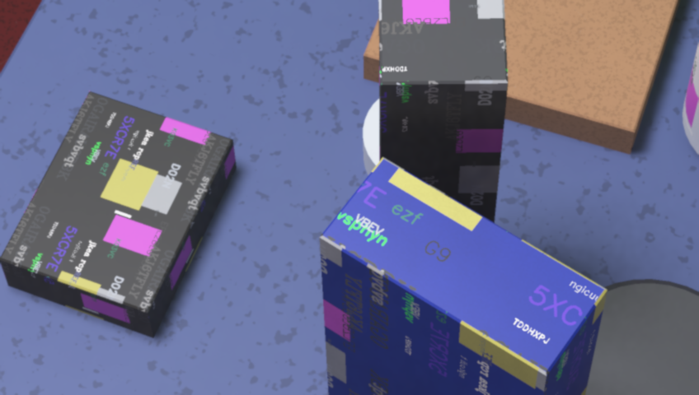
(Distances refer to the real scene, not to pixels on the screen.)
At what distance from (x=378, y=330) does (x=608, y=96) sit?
0.220 meters

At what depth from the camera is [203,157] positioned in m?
0.891

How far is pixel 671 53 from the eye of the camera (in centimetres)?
94.4

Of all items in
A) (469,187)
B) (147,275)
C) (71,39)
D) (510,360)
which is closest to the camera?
(510,360)

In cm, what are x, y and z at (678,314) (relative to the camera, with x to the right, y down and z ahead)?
(13.3, 4.7, 84.2)

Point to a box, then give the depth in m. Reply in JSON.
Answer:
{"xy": [119, 214], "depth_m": 0.878}

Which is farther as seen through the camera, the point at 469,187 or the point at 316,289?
the point at 316,289

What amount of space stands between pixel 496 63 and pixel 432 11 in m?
0.031

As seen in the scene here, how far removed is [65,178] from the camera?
34.92 inches

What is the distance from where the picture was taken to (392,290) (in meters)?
0.702

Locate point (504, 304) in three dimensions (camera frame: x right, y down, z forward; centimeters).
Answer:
(5.1, 3.5, 69.1)

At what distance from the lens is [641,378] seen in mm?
829

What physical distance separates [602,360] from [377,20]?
211mm

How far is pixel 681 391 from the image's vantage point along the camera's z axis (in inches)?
32.50

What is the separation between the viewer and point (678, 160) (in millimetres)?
917

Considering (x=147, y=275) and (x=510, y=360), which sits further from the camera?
(x=147, y=275)

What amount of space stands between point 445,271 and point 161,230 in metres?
0.209

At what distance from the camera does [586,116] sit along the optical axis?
2.968 ft
